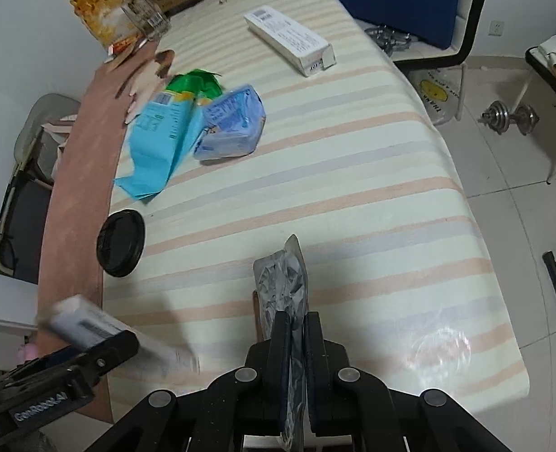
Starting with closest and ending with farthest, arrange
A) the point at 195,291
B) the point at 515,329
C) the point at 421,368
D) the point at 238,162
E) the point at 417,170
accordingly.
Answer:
1. the point at 421,368
2. the point at 417,170
3. the point at 195,291
4. the point at 238,162
5. the point at 515,329

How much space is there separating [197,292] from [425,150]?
0.269 metres

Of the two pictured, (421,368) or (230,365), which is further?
(230,365)

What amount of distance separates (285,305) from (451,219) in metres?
0.177

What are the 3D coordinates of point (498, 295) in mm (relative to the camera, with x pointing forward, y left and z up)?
(191, -202, -60)

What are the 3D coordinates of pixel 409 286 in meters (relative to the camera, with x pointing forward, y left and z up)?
(0.206, -0.108, -0.048)

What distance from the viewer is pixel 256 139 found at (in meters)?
0.295

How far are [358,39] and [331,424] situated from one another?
428 millimetres

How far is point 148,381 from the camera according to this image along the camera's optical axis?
0.827 feet

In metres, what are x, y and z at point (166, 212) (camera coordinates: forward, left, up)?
(0.321, 0.136, 0.018)

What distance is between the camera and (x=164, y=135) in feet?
1.088

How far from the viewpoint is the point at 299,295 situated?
0.126 meters

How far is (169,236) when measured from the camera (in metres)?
0.306

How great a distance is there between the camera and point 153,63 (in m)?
0.505

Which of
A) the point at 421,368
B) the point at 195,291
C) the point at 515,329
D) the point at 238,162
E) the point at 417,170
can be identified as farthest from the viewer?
the point at 515,329

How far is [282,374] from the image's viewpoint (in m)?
0.077

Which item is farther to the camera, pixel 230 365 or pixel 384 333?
pixel 230 365

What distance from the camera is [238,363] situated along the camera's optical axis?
0.231m

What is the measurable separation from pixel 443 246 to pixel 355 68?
9.48 inches

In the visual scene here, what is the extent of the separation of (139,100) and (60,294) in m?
0.379

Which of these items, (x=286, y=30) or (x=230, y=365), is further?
(x=286, y=30)

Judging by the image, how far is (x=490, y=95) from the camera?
3.180 feet

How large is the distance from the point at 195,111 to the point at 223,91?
0.188 ft
